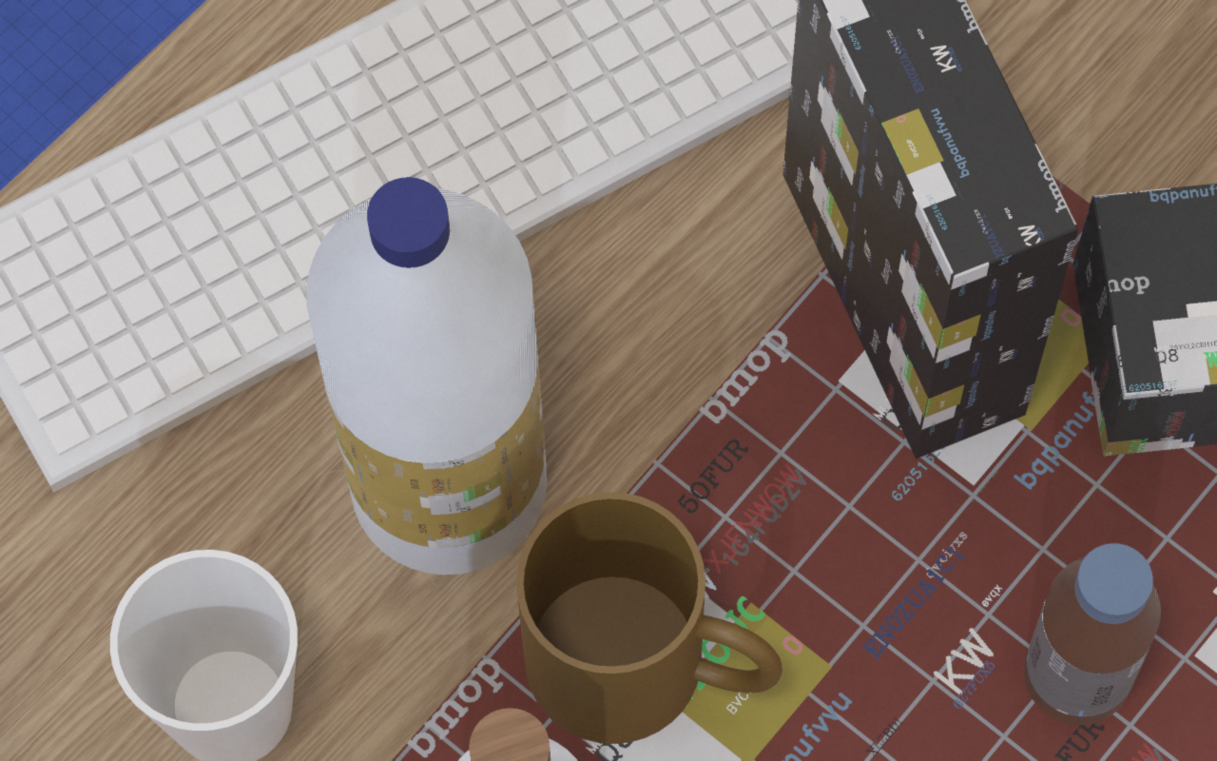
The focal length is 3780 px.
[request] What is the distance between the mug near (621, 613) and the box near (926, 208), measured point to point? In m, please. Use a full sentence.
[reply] The estimated distance from the box near (926, 208) to the mug near (621, 613) is 0.27 m.
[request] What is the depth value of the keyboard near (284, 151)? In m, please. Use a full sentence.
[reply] In this image, the depth of the keyboard near (284, 151) is roughly 1.72 m.
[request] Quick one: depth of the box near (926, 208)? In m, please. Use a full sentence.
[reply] The distance from the camera to the box near (926, 208) is 1.49 m.
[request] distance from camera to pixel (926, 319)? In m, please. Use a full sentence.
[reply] The distance between the lens and pixel (926, 319) is 1.56 m.
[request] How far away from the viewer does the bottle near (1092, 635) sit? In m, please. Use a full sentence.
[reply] In this image, the depth of the bottle near (1092, 635) is roughly 1.54 m.
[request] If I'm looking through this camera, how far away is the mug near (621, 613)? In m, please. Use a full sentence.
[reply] The estimated depth of the mug near (621, 613) from the camera is 1.66 m.
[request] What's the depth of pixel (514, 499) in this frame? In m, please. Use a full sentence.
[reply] Pixel (514, 499) is at a depth of 1.62 m.
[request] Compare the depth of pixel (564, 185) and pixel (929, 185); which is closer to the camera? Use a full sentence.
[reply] Comparing pixel (564, 185) with pixel (929, 185), the nearer to the camera is pixel (929, 185).
